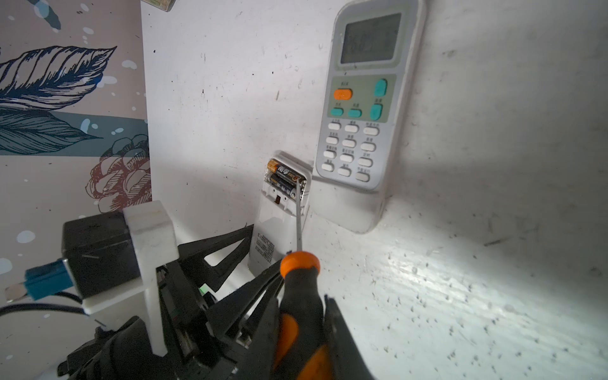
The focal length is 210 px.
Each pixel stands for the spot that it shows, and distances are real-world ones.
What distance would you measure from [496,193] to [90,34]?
696 millimetres

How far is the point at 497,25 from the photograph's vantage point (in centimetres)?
10.2

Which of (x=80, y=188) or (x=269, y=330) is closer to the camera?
(x=269, y=330)

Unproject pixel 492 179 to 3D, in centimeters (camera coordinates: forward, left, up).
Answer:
(10.8, -9.6, 0.4)

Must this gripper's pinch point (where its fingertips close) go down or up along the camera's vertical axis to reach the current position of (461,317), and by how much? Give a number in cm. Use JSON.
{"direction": "down", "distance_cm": 2.0}

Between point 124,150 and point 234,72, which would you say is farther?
point 124,150

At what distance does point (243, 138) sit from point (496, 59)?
21.6cm

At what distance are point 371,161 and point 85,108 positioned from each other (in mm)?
615

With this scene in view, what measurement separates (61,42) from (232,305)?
59.7cm

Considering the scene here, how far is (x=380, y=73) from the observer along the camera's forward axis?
12.4cm

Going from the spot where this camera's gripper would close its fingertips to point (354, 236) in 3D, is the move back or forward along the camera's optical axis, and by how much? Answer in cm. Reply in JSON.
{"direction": "forward", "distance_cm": 6.9}

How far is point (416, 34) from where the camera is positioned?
0.112 metres

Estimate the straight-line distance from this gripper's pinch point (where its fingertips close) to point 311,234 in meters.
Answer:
0.098

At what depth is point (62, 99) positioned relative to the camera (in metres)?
0.426

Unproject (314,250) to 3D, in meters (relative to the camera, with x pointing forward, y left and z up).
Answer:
(0.191, -0.010, -0.053)

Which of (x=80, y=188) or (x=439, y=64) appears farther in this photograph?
(x=80, y=188)

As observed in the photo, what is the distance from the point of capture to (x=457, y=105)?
0.115 meters

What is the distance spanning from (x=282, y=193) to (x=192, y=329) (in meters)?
0.117

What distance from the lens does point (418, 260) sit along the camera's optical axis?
0.135m

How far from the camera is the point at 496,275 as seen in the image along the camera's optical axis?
11.1 centimetres

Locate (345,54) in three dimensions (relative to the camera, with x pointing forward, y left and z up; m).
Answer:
(0.138, -0.027, 0.080)

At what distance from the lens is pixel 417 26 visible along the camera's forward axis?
111 mm

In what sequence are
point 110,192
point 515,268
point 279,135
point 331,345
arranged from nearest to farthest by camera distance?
1. point 331,345
2. point 515,268
3. point 279,135
4. point 110,192

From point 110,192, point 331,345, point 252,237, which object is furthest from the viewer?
point 110,192

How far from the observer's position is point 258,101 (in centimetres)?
22.2

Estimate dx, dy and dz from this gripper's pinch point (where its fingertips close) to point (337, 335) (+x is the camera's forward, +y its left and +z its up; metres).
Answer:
(-0.024, -0.012, 0.004)

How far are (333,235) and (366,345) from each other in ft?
0.269
